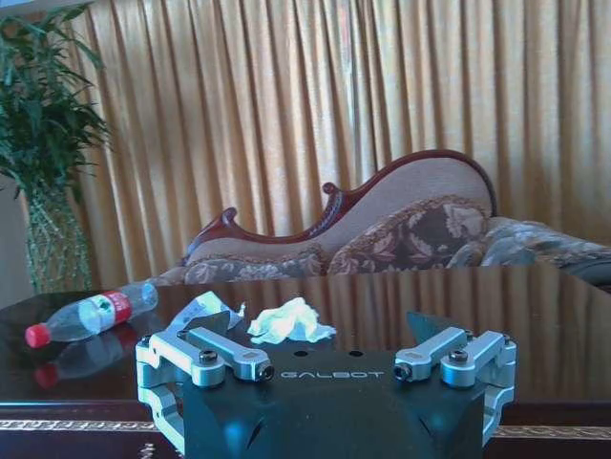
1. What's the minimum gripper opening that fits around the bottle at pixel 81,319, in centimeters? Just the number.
6.0
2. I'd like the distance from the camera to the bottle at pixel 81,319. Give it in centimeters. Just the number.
59.6
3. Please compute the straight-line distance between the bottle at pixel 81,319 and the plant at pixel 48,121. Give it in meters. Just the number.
1.745
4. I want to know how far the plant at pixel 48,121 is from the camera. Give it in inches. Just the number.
74.4
